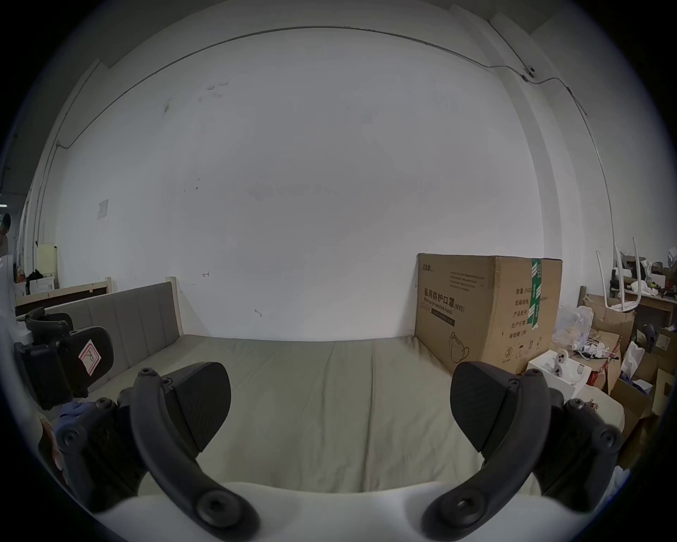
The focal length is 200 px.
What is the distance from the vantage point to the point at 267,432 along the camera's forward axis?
0.42m

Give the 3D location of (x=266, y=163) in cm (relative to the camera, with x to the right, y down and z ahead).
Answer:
(-41.9, -62.1, 100.4)

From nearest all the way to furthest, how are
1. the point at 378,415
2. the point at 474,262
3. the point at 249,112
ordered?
the point at 378,415 < the point at 474,262 < the point at 249,112

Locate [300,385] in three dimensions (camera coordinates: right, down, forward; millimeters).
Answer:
(-143, 428, 668)

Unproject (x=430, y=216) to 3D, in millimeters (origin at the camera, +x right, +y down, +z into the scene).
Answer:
(542, -323, 1080)

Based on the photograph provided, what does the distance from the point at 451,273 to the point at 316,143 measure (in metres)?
1.00

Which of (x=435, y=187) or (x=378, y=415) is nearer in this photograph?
(x=378, y=415)

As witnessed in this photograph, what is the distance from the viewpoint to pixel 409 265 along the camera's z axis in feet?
3.62

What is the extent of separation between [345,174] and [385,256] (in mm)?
515

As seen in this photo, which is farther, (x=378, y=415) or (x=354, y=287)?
(x=354, y=287)

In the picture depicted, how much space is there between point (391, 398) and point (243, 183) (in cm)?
126.4

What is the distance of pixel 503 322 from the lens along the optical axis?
51.9 centimetres

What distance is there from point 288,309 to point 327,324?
23.0 centimetres

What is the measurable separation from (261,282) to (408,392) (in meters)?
0.90

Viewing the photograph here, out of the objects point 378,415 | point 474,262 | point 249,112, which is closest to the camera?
point 378,415

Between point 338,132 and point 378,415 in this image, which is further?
point 338,132

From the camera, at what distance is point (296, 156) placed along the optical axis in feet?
3.32

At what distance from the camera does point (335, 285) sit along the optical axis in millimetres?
1085

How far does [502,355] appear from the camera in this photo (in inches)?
20.94

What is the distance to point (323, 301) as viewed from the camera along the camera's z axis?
42.81 inches

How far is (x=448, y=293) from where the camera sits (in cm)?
79.3

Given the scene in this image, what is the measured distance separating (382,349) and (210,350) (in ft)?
2.97

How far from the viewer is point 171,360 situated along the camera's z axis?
2.264 feet
